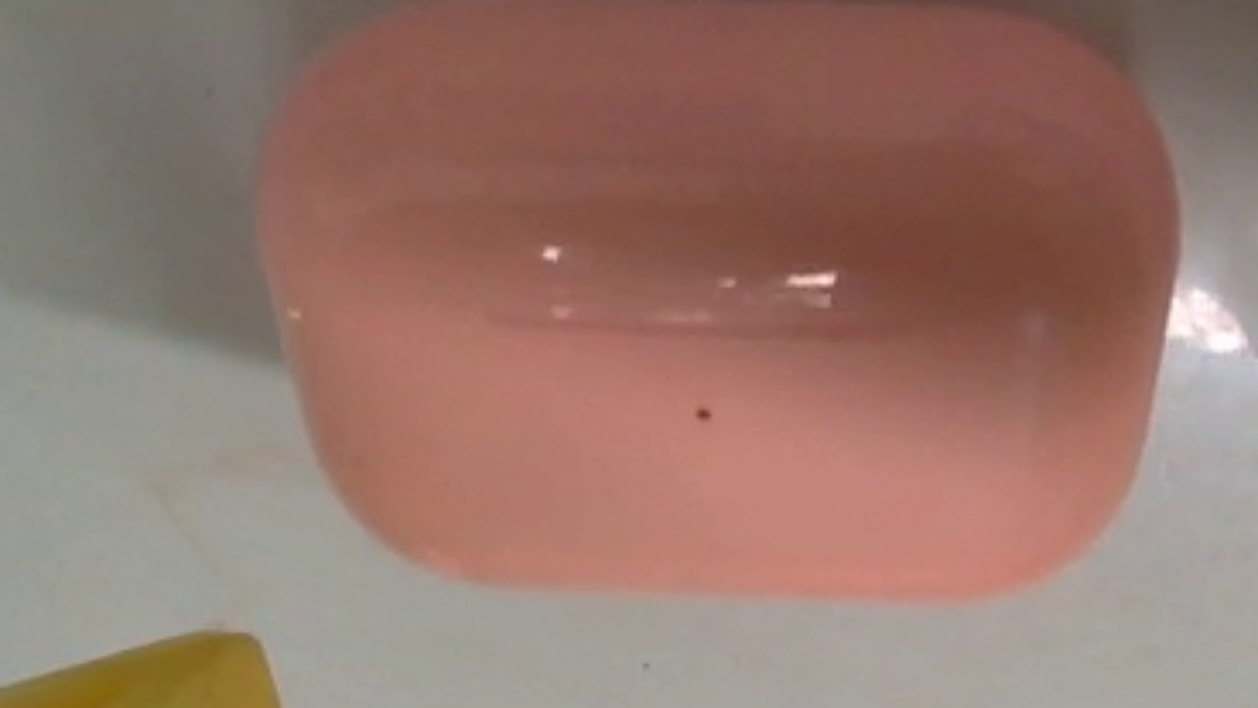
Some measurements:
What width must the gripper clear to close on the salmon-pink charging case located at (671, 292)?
Around 5.8 cm
